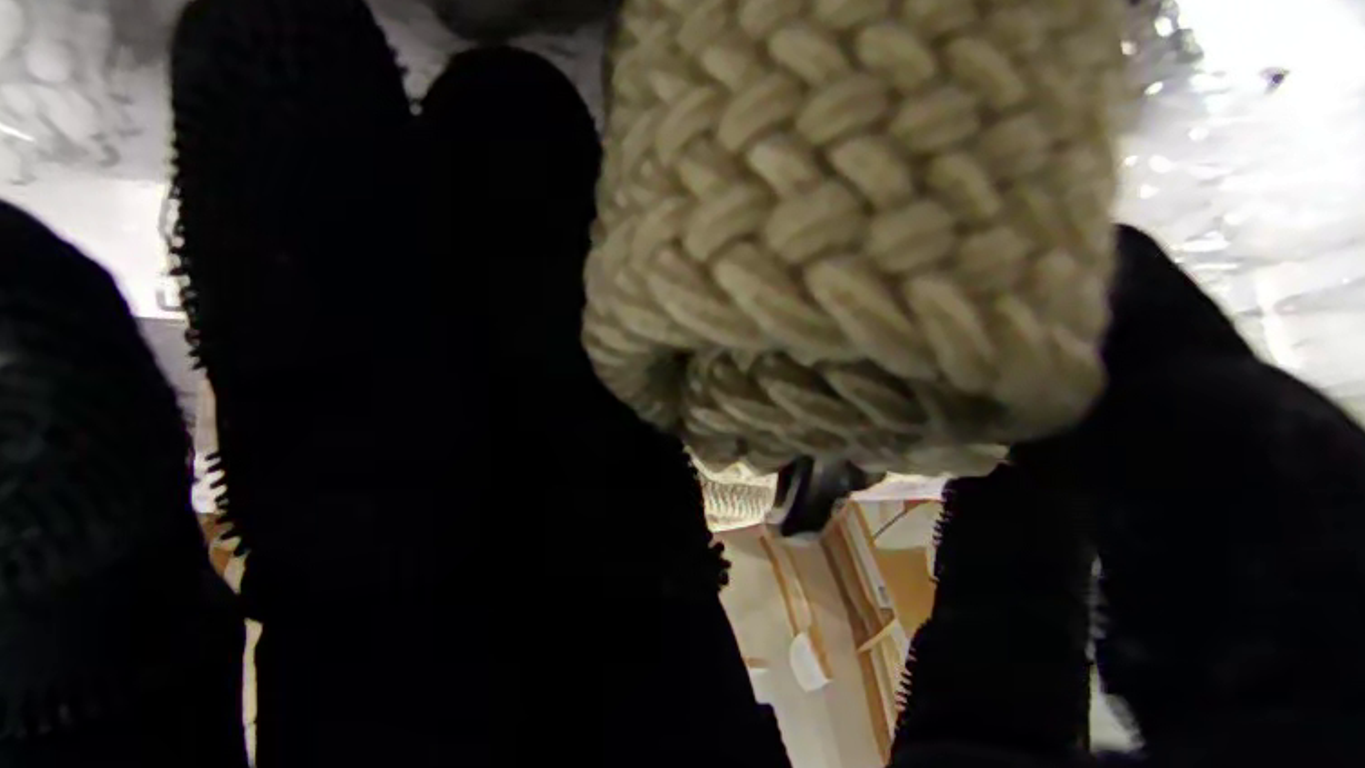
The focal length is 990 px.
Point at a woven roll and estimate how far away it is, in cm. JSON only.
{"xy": [868, 78], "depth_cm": 6.5}
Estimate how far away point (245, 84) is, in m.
0.07
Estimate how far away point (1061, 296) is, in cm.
6.6
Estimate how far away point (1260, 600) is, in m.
0.06
